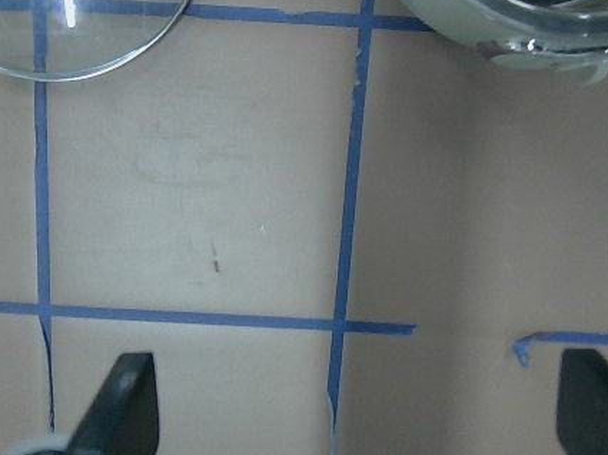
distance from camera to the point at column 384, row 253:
529 mm.
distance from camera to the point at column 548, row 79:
494 mm.
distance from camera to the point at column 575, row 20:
359 mm.
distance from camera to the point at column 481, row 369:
554 mm.
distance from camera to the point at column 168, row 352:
552 mm.
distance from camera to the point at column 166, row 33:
486 mm.
